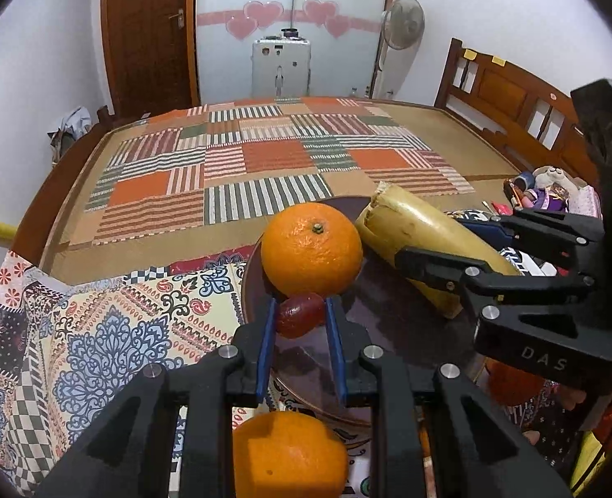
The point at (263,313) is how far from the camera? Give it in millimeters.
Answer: 107 millimeters
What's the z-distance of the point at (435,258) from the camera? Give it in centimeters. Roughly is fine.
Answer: 11 centimeters
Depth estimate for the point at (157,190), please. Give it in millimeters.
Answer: 544 millimeters
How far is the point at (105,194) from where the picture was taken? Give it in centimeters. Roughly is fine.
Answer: 53 centimeters
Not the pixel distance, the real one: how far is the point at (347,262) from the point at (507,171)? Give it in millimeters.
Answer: 1194 millimeters
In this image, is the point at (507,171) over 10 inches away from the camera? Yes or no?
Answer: yes
